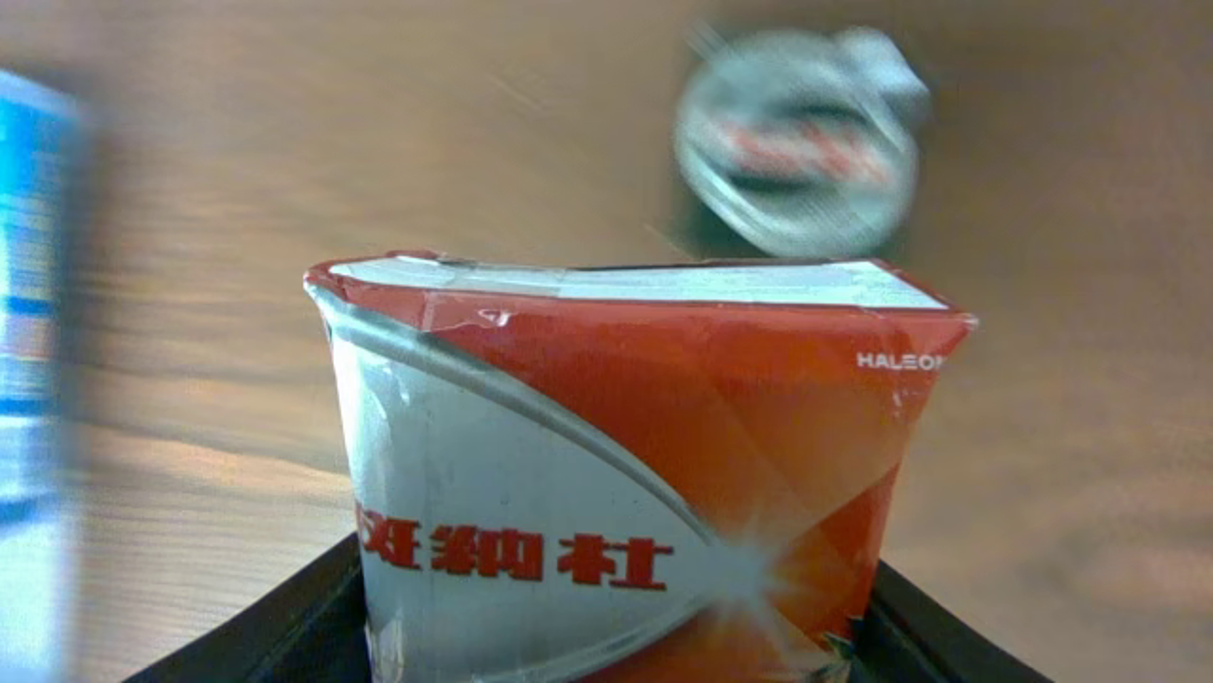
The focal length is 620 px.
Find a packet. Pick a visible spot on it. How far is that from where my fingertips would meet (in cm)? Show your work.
Where the fingertips would meet: at (599, 564), depth ≈ 9.5 cm
Packet: at (630, 425), depth ≈ 6.2 cm
Forward = object depth - fingertip depth = 6.2 - 9.5 = -3.3 cm
Right of the fingertips ≈ 0.3 cm
Down from the fingertips ≈ -2.6 cm
Total distance = √(forward² + right² + down²) = √((-3.3)² + 0.3² + (-2.6)²) = 4.2 cm
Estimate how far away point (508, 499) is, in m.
0.06
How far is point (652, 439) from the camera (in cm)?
6.2
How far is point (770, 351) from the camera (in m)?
0.06
